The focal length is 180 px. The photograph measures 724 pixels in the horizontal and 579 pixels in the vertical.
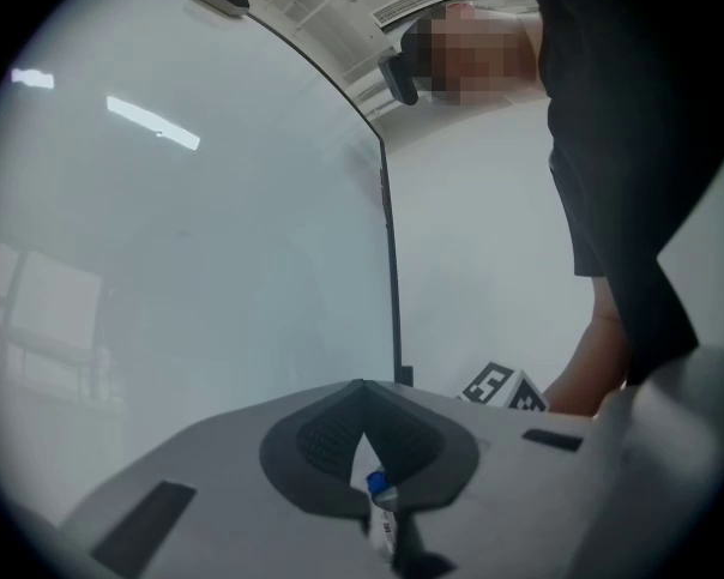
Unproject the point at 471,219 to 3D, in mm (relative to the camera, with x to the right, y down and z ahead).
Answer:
(539, -345, 780)

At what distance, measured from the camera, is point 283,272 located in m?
0.152

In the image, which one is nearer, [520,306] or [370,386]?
[370,386]

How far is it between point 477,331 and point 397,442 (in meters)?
0.735

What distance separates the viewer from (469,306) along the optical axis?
0.692 metres

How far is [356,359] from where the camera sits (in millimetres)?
202

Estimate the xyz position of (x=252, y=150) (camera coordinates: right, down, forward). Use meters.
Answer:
(-0.107, -0.136, 0.135)

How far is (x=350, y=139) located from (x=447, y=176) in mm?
899

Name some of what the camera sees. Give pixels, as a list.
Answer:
- small blue-capped marker (381, 504)

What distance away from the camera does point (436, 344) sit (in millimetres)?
721

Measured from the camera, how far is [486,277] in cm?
68.3

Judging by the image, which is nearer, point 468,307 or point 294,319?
point 294,319

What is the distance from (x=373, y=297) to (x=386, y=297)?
0.030 m

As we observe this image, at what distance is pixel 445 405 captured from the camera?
6.9 centimetres

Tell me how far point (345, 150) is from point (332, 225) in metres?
0.175

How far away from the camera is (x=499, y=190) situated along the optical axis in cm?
73.1

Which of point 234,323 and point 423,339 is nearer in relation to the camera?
point 234,323

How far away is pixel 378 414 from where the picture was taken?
0.092m
